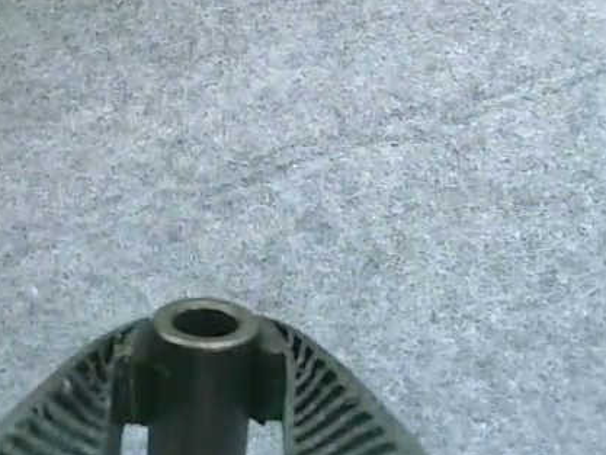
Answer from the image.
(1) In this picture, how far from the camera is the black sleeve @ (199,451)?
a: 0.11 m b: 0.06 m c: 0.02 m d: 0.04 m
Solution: a
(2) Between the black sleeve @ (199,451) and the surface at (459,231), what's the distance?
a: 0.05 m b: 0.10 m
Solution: b
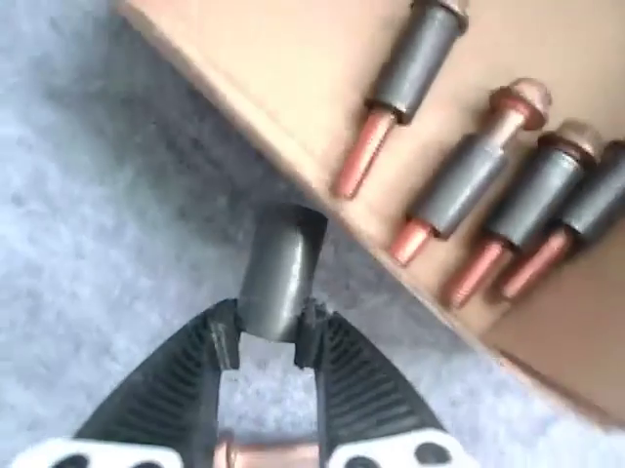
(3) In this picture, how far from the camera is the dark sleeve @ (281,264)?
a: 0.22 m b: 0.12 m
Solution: b
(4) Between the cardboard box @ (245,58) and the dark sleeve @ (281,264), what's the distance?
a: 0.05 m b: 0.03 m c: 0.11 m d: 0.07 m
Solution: d
